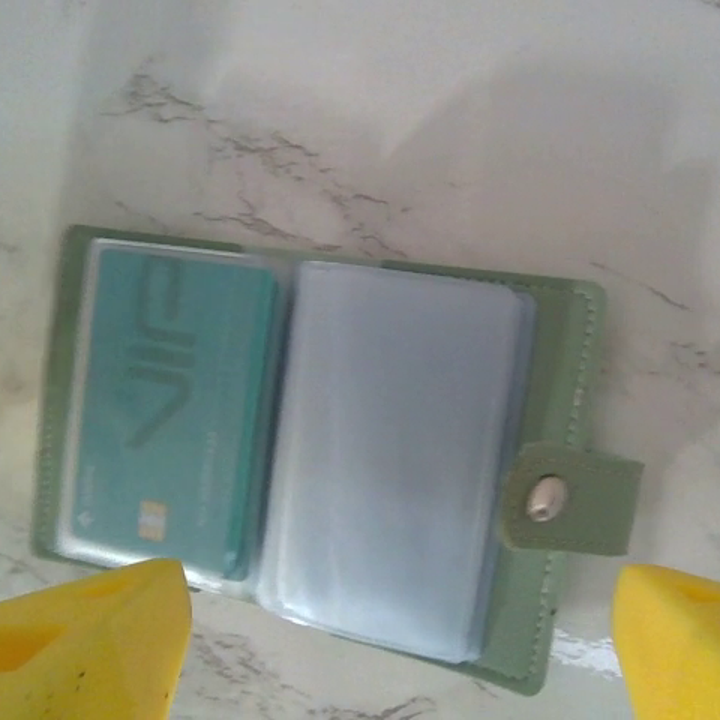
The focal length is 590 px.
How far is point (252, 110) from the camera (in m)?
0.17
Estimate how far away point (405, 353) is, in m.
0.15
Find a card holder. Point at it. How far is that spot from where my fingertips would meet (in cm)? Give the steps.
Where the fingertips would meet: at (401, 592), depth ≈ 9.3 cm
Card holder: at (498, 641), depth ≈ 15.0 cm
Ahead = object depth - fingertip depth = 15.0 - 9.3 = 5.7 cm
Right of the fingertips ≈ 2.5 cm
Down from the fingertips ≈ 3.4 cm
Total distance = √(ahead² + right² + down²) = √(5.7² + 2.5² + 3.4²) = 7.1 cm
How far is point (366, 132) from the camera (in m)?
0.16
